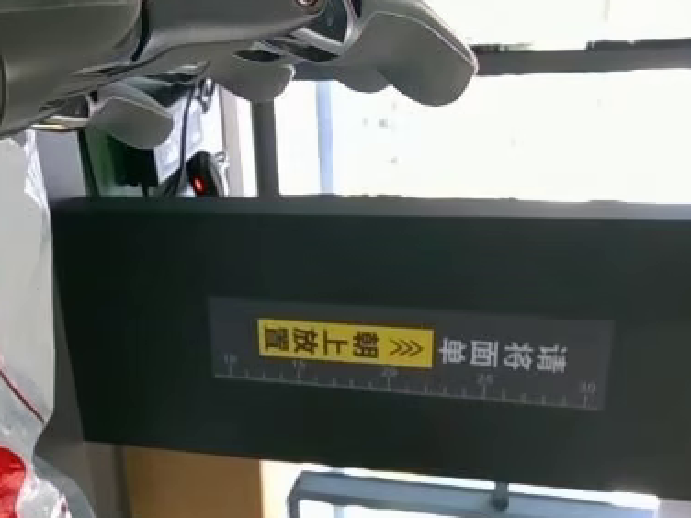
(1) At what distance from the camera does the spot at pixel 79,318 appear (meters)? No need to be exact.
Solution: 0.45m.
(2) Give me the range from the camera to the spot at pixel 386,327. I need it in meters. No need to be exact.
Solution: 0.41m.
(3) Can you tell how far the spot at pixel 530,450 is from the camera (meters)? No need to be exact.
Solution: 0.42m.
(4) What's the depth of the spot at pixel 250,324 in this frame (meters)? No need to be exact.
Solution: 0.43m.
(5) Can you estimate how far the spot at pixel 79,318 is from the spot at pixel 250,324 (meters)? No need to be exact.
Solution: 0.11m.
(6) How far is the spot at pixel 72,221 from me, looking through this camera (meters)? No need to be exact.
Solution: 0.44m.
